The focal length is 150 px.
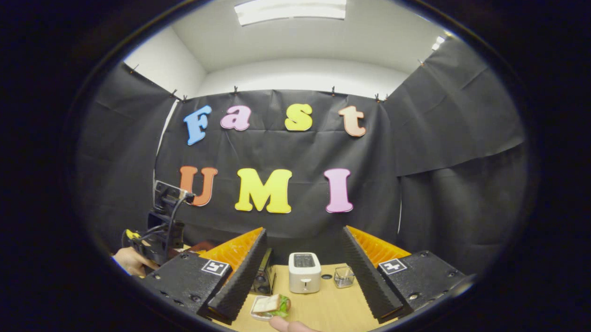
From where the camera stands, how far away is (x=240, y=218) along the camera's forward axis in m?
0.855

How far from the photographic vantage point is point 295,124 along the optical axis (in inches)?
39.14

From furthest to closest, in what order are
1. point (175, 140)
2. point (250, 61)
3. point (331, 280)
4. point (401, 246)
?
point (250, 61), point (175, 140), point (401, 246), point (331, 280)

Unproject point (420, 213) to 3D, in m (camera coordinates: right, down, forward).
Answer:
(0.735, 0.311, 0.616)

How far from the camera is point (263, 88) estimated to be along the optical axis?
3.540 ft

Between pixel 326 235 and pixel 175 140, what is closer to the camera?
pixel 326 235

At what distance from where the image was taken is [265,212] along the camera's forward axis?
0.867 metres

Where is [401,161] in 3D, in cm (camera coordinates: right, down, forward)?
(71.8, -3.9, 84.3)

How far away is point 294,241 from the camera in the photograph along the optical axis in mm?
811

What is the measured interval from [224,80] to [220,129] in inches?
53.91

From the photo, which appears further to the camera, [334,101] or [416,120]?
[334,101]

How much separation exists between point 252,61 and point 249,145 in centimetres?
190.5

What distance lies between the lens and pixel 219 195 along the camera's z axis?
2.896 ft

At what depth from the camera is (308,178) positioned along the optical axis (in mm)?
911

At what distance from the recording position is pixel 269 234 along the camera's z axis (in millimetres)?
826

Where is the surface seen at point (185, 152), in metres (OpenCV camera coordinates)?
(-0.848, -0.123, 0.931)

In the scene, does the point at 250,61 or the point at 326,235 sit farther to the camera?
the point at 250,61

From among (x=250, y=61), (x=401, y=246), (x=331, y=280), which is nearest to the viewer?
(x=331, y=280)

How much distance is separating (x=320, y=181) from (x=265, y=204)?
1.208 feet

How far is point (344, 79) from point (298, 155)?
1.447 m

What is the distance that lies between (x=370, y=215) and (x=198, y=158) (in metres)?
1.265

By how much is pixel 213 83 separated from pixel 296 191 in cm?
212.5

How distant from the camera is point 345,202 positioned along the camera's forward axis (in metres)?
0.855
